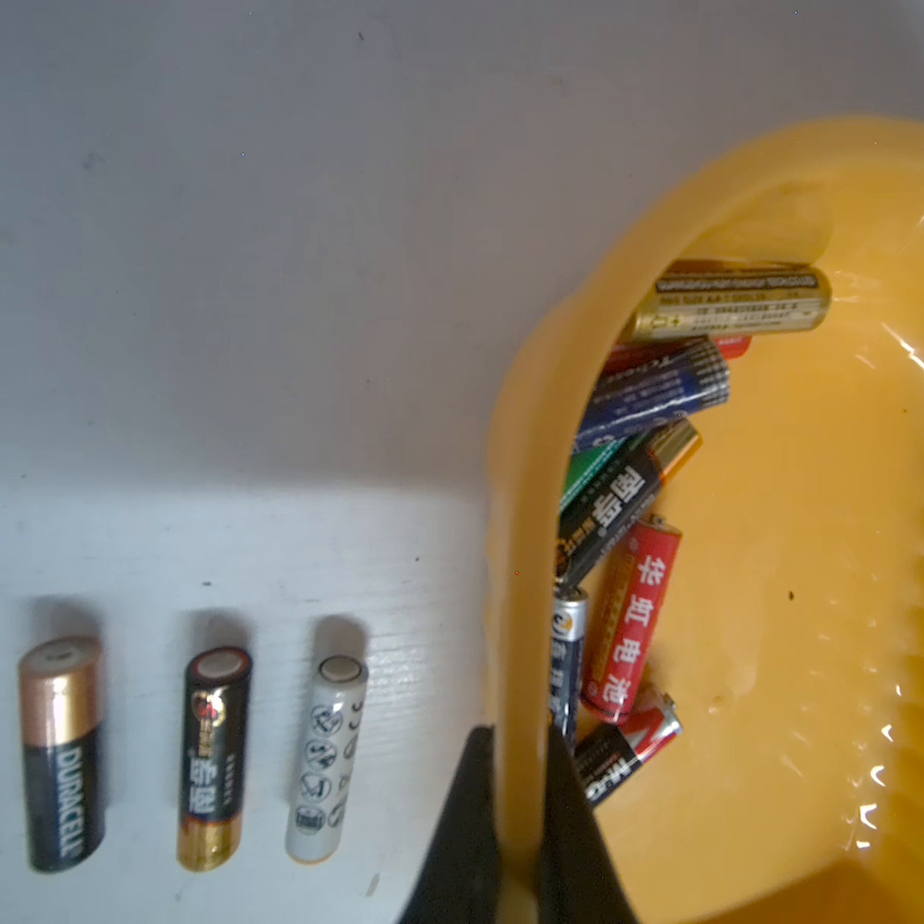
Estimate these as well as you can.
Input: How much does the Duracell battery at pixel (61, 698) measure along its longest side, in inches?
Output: 2.0in
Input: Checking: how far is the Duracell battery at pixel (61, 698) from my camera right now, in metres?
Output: 0.109m
